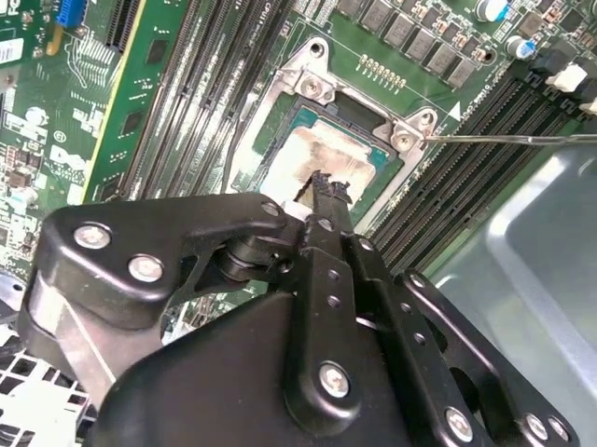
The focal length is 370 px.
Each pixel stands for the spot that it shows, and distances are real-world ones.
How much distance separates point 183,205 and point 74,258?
3.4cm

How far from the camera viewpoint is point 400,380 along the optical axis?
76 millimetres

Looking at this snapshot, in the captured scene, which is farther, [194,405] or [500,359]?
[500,359]

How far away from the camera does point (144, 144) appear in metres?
0.16

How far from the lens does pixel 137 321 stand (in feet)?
0.22

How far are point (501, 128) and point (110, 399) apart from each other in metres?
0.17

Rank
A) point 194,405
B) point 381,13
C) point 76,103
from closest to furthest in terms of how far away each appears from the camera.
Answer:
point 194,405
point 381,13
point 76,103

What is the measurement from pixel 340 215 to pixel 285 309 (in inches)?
2.62

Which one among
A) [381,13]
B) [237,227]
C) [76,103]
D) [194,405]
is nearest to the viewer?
[194,405]

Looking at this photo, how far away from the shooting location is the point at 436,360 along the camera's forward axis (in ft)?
0.26

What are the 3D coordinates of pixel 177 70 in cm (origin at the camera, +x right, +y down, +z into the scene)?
(-4.8, -6.1, 14.7)

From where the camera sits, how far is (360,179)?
0.17m

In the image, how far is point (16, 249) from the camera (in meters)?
0.20

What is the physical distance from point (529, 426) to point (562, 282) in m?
0.09

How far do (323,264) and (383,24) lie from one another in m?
0.10

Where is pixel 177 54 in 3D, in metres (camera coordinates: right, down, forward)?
(-0.046, -0.065, 0.143)

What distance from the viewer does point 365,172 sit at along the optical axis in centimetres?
16.6

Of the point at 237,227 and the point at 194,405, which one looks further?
the point at 237,227

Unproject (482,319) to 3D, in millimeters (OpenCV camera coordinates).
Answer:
(86, 45, 170)

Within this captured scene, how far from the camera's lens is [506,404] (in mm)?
85

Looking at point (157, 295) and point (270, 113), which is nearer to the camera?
point (157, 295)

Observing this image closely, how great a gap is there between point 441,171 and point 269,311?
0.414 ft

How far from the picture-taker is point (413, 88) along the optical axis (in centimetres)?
15.4
